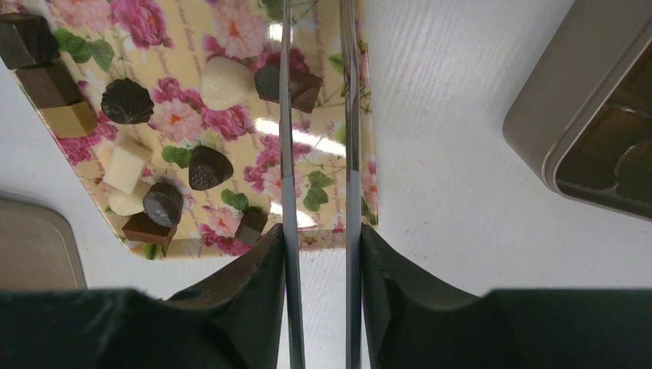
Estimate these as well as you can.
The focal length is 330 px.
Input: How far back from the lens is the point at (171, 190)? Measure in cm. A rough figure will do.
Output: 25cm.
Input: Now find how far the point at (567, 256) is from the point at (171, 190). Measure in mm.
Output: 323mm.
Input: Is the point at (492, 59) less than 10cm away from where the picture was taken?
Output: No.
